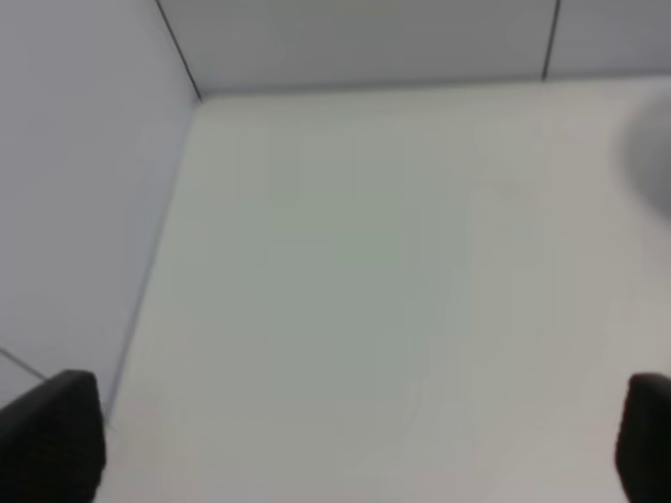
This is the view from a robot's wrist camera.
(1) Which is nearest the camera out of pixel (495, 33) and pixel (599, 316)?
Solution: Pretty sure it's pixel (599, 316).
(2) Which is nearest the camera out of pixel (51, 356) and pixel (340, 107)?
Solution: Pretty sure it's pixel (51, 356).
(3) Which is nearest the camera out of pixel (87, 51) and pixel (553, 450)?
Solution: Pretty sure it's pixel (553, 450).
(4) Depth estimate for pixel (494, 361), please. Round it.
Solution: Approximately 51 cm.
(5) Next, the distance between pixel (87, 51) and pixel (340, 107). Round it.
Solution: About 25 cm, straight-line.
